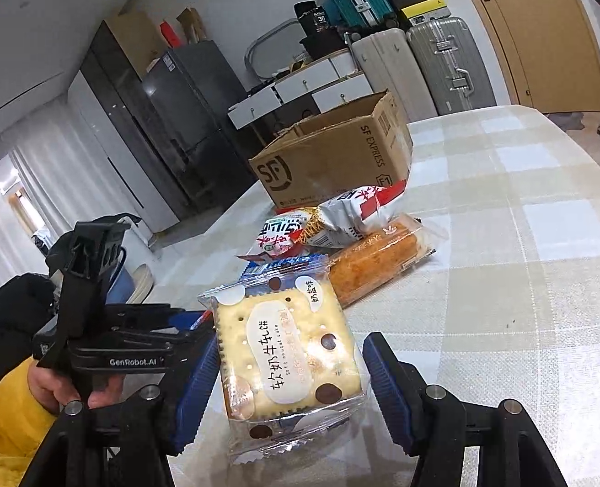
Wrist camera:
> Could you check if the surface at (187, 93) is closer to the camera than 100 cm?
nope
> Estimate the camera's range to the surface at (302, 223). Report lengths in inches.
12.2
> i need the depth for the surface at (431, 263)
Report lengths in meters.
0.231
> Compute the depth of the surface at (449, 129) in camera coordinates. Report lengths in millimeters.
479
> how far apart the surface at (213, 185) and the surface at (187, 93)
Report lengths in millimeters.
1020
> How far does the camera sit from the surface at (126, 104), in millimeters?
2496
